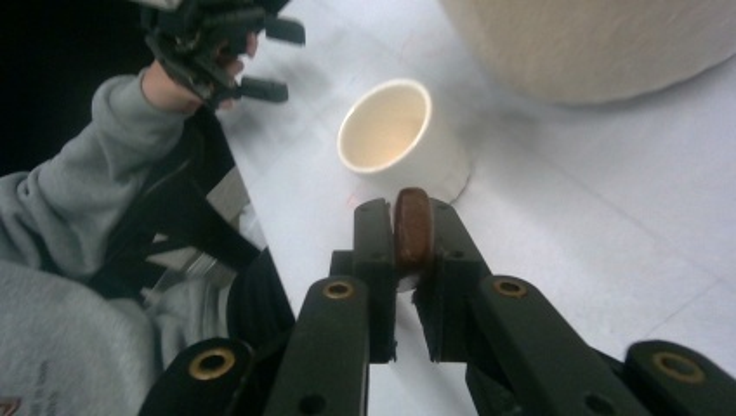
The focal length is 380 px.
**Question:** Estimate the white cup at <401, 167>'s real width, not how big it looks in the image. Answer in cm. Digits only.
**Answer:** 5.2

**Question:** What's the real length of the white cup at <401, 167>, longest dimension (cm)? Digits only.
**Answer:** 8.6

